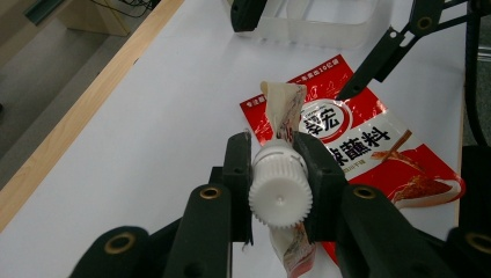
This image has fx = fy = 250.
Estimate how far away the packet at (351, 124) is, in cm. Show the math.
Physical size ≈ 21.4 cm
Edges: (301, 74), (430, 205)
Size in pixels = √((430 − 301)² + (205 − 74)²) = 184 px
Depth = focal length × physical size / size in pixels = 250 × 21.4 / 184 = 29.1 cm
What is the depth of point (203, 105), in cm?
37.4
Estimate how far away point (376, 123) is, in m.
0.301
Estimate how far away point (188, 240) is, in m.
0.056
